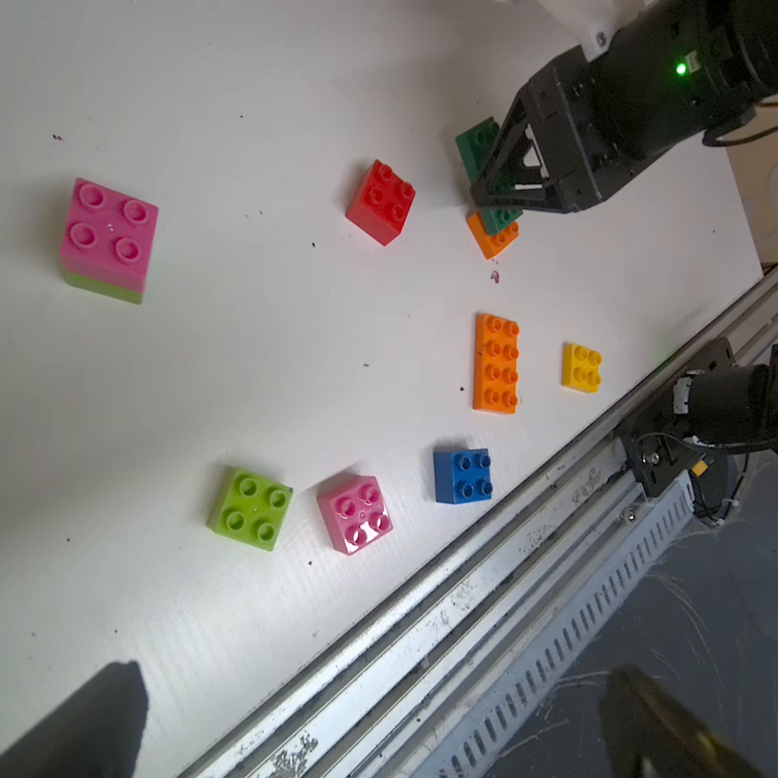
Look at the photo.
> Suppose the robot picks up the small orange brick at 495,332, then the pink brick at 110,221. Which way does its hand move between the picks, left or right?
left
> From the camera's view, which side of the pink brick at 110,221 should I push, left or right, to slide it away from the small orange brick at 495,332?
right
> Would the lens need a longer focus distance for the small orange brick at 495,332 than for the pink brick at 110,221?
yes
